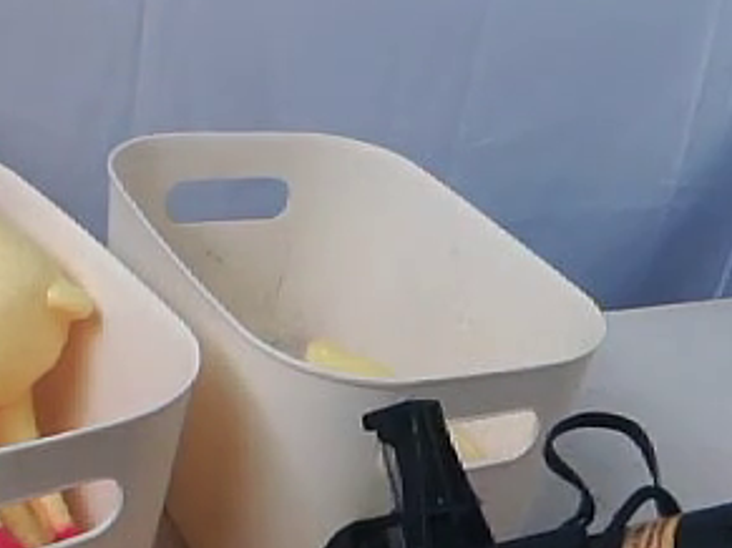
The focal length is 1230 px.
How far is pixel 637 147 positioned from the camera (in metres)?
1.008

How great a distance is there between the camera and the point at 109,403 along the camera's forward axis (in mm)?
508

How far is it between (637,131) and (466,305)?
41.9cm

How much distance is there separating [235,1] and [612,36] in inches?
12.07

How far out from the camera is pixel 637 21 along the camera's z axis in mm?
944

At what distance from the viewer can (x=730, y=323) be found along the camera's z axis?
937mm

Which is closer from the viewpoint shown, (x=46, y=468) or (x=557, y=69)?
(x=46, y=468)

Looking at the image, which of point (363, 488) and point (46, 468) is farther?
point (363, 488)

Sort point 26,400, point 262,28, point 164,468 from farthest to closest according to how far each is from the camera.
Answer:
point 262,28, point 26,400, point 164,468

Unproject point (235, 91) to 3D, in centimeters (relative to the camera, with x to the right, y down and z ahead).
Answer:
(-8.6, -11.9, 81.1)

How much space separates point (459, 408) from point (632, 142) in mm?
571

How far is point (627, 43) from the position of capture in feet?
3.119

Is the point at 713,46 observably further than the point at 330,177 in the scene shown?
Yes

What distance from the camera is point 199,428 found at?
1.681ft

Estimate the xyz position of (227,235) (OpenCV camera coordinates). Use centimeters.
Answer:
(-7.7, -2.2, 68.7)

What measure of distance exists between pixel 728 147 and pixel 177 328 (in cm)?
70.8

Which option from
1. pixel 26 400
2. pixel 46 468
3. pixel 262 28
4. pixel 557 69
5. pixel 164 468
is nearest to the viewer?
pixel 46 468

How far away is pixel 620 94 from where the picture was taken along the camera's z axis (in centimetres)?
97.1

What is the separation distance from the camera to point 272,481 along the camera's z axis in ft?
1.597

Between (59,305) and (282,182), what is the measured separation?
0.236 m

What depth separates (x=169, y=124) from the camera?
0.801 meters

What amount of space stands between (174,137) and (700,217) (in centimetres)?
58.2

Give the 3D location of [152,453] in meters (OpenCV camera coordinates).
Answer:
(-0.076, 0.064, 0.434)
